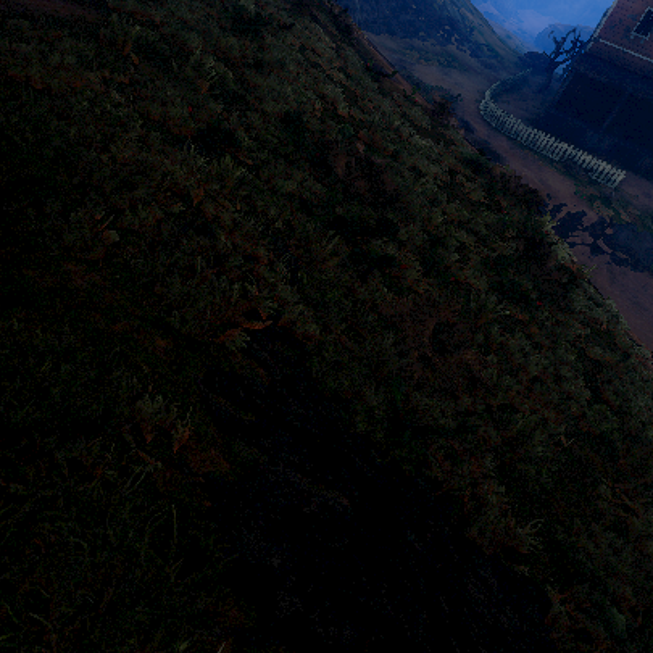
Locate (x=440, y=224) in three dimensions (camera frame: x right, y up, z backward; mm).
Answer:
(1730, 1564, -7802)

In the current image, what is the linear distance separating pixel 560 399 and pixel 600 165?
87.2 ft

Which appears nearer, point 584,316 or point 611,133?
point 584,316

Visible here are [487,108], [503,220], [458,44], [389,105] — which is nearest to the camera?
[503,220]

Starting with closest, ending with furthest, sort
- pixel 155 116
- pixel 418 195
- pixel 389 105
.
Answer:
pixel 155 116
pixel 418 195
pixel 389 105

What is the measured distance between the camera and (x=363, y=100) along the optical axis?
33.1 ft

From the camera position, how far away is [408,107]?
11.7 m

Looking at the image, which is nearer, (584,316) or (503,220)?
(584,316)

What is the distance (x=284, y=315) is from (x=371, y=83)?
9270 mm

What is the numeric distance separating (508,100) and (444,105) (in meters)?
25.6

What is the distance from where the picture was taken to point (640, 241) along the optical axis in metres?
24.2

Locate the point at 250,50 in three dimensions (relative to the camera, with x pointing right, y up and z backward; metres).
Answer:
(-1.30, 4.72, -8.31)

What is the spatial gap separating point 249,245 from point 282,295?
20.9 inches

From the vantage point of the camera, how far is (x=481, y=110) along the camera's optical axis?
2944cm

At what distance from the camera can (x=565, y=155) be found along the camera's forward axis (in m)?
26.5

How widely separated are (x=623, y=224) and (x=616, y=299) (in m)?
4.79

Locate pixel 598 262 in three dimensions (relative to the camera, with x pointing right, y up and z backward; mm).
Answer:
(11722, 2869, -22655)

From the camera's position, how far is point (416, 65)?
3359 cm

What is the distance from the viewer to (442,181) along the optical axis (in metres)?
9.39

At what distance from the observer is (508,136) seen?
27.4m

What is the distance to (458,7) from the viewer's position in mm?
44153

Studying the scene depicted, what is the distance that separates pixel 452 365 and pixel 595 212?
22.6 metres

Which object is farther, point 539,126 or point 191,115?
point 539,126
